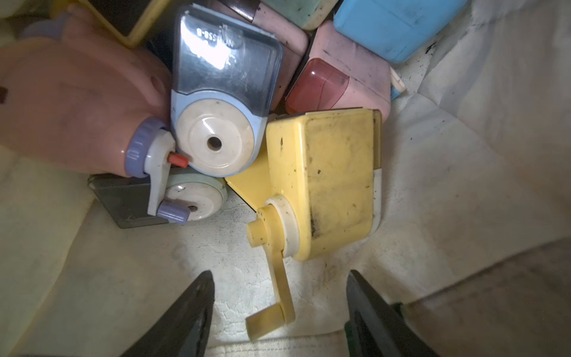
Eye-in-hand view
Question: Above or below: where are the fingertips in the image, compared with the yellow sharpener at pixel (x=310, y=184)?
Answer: below

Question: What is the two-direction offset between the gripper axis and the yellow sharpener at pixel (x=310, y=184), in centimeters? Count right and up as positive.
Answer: [1.5, 3.6]

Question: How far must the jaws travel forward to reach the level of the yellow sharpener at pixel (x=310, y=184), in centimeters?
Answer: 3.1

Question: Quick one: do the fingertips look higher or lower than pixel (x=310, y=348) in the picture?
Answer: higher

